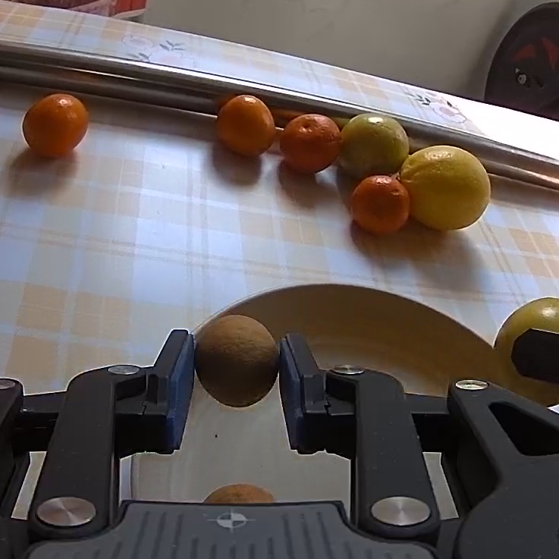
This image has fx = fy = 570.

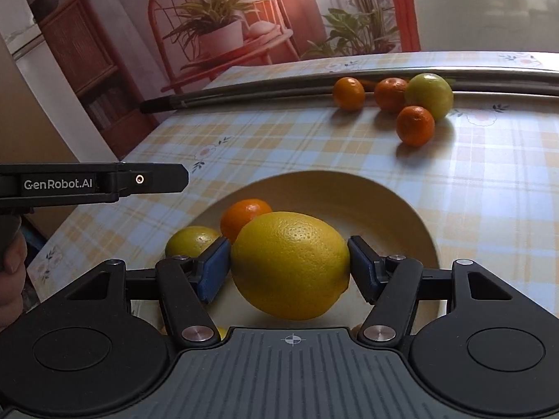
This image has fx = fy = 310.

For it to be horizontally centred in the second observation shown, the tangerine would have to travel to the left.
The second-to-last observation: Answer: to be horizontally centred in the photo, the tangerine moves right.
